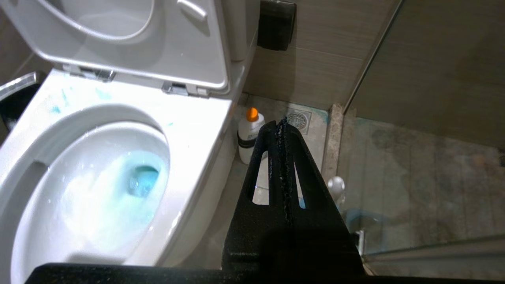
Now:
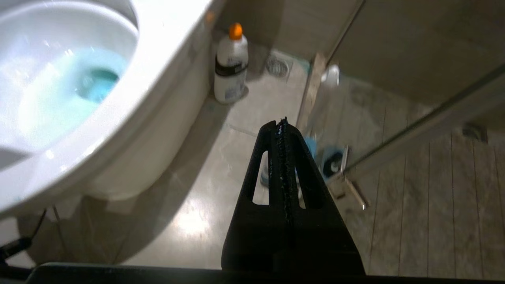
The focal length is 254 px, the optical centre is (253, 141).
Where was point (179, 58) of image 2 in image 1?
[205, 174]
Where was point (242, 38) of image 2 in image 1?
[258, 117]
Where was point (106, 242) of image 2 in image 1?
out of view
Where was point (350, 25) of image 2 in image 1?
[361, 82]
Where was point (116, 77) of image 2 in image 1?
[155, 171]
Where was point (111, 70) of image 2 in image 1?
[151, 166]
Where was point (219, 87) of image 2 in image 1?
[243, 154]
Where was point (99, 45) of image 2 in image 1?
[139, 148]
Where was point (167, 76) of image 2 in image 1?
[197, 193]
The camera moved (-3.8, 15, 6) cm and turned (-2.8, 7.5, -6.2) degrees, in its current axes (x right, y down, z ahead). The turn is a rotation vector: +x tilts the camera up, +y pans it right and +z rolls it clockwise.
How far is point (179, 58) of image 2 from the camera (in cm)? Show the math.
Same point in image 1: (205, 174)
Lens distortion: small
With the camera's turn undone = (205, 174) rotated by (2.8, -7.5, 6.2) degrees = (167, 155)
Disparity in y = 155 − 58 = 97 px
Pixels from centre = 155 − 141 = 14 px
Depth = (focal length × move down − pixels from centre × move ahead) ÷ disparity = (254 × 15 − 14 × 6) ÷ 97 = (3810 − 84) ÷ 97 = 3726 ÷ 97 = 38.4 cm
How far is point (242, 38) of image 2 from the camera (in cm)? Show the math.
Same point in image 1: (258, 117)
Lens distortion: small
With the camera's turn undone = (258, 117) rotated by (2.8, -7.5, 6.2) degrees = (228, 103)
Disparity in y = 103 − 38 = 65 px
Pixels from centre = 103 − 141 = -38 px
Depth = (focal length × move down − pixels from centre × move ahead) ÷ disparity = (254 × 15 − (-38) × 6) ÷ 65 = (3810 − (-228)) ÷ 65 = 4038 ÷ 65 = 62.1 cm
